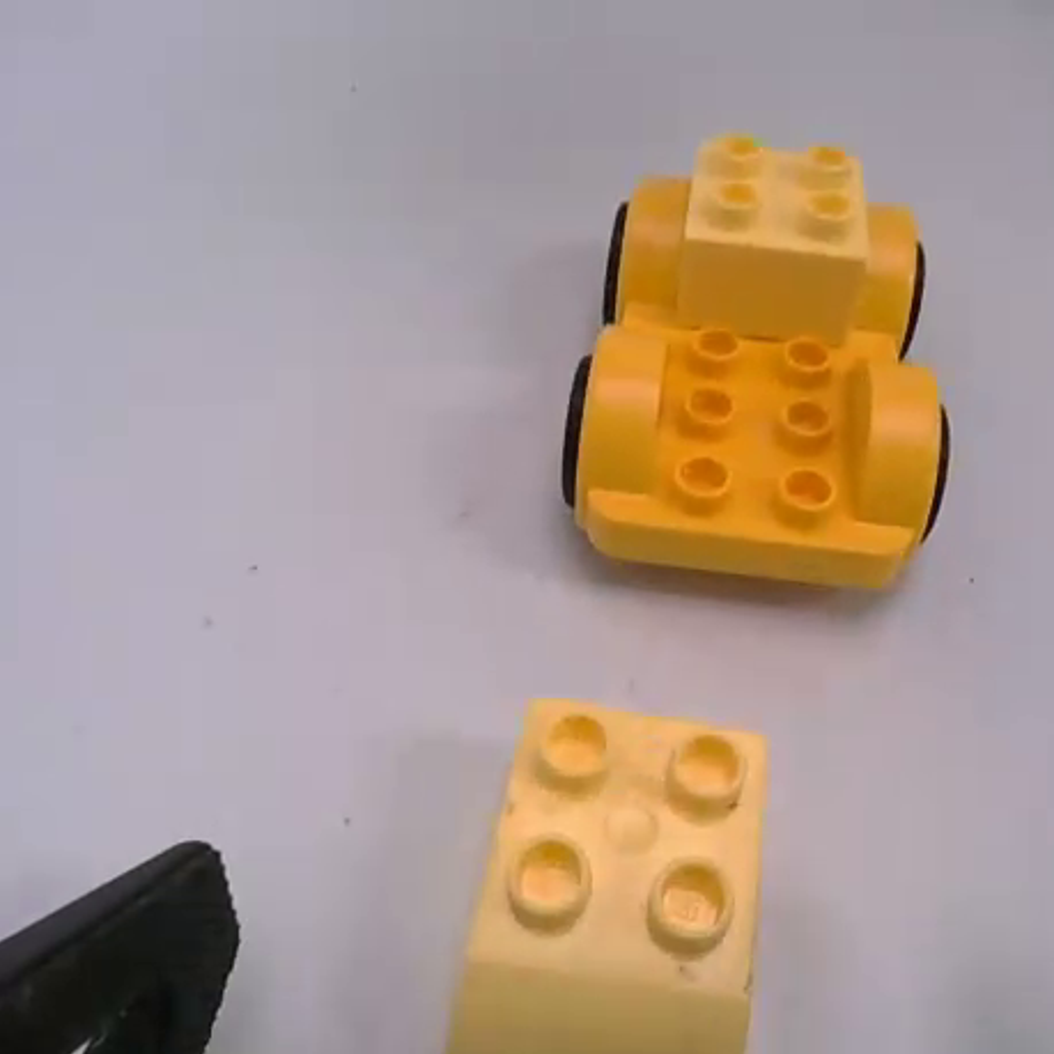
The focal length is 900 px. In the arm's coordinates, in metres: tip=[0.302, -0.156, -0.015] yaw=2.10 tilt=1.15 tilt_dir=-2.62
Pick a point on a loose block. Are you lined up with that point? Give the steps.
Loose block: at (609, 990)
Where the gripper would land if lowered vertically: (666, 896)
Error right in the picture ~ -0.006 m
Error up in the picture ~ -0.009 m
Picture right, in the arm's axes = (cos(yaw), sin(yaw)) = (cos(2.10), sin(2.10)) = (-0.505, 0.863)
Picture up, in the arm's axes = (-sin(yaw), cos(yaw)) = (-0.863, -0.505)
Move = error right * picture right + error up * picture up = -0.006 * (-0.505, 0.863) + (-0.009) * (-0.863, -0.505) = (0.011, -0.001) m
Goal = tip + move = (0.302, -0.156) + (0.011, -0.001) = (0.313, -0.157) m
Distance to move = sqrt(0.011**2 + (-0.001)**2) = 0.011 m
Lined up (within 0.02 m)? 0.011 < 0.02, so yes
